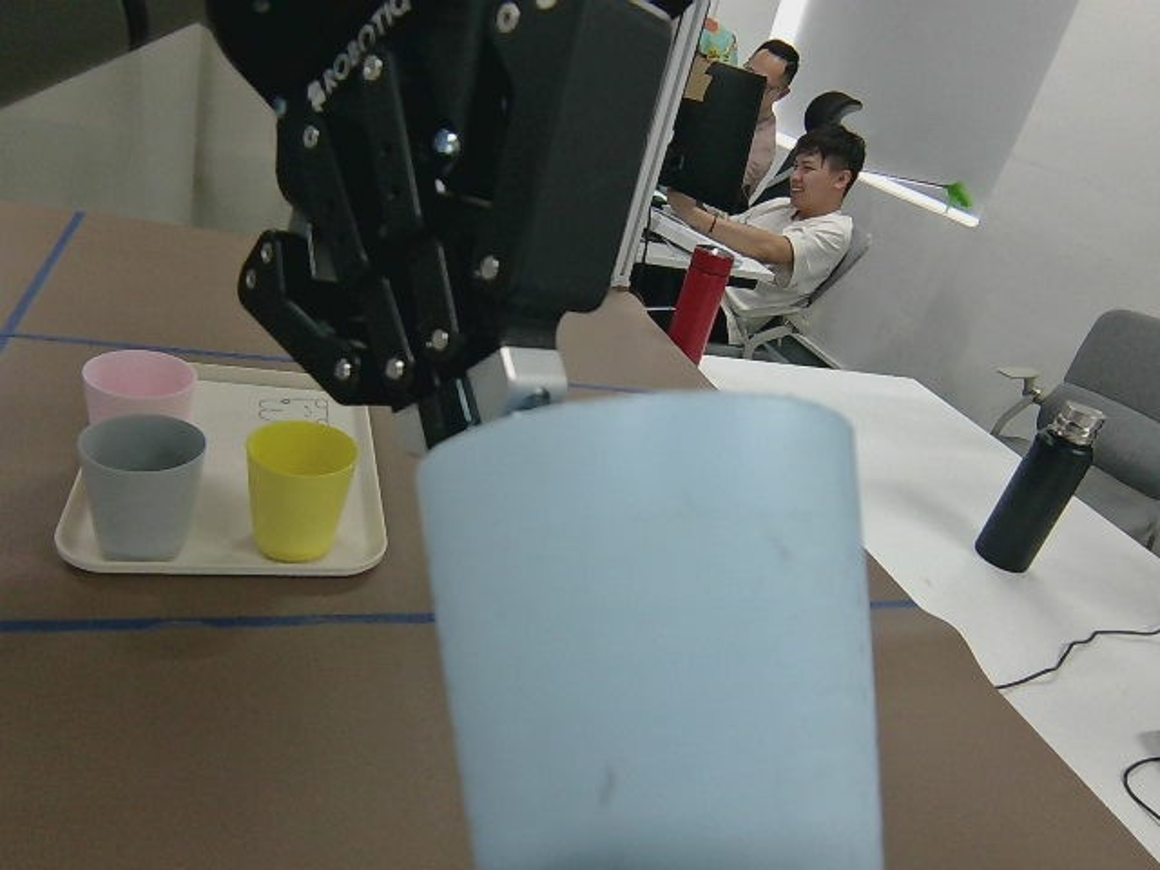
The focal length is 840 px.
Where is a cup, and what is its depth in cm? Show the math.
Position in the image: (299, 461)
Edges: (301, 421), (301, 560)
Size in pixels = 560 - 421 = 139 px
Physical size ≈ 10.2 cm
Depth = focal length × physical size / size in pixels = 840 × 10.2 / 139 = 61.6 cm
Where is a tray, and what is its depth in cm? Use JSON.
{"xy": [236, 399], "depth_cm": 79.3}
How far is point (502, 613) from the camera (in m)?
0.12
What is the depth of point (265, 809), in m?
0.44
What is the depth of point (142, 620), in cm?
53.1
